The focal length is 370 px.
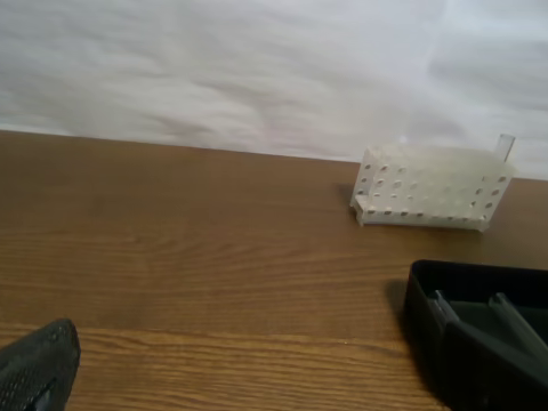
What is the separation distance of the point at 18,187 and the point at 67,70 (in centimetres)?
20.9

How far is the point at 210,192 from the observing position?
496 mm

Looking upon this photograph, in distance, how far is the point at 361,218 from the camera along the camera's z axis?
0.478 meters

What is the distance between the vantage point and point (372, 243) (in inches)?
17.61

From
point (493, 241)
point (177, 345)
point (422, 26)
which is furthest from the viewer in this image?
point (422, 26)

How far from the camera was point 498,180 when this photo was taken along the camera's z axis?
1.526 feet

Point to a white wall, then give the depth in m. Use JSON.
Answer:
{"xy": [185, 57], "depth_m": 0.548}

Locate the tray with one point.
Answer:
(435,344)

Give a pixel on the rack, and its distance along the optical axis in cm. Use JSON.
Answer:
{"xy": [429, 190], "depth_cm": 46.9}

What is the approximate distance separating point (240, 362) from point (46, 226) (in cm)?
26.4

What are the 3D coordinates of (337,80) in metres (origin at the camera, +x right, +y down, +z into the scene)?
(0.099, -0.195, 0.582)

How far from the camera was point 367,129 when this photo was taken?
0.627 m

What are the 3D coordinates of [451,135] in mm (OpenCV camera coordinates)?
(303, -120, 643)

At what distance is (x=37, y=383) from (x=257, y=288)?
28.2cm

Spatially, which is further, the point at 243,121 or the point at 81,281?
the point at 243,121

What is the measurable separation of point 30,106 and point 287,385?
573 mm

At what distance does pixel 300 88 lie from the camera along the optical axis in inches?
23.01

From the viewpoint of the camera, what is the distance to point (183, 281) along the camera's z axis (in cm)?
34.9

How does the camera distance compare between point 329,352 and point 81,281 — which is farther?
point 81,281

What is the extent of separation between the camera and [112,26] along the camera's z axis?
51.9 cm
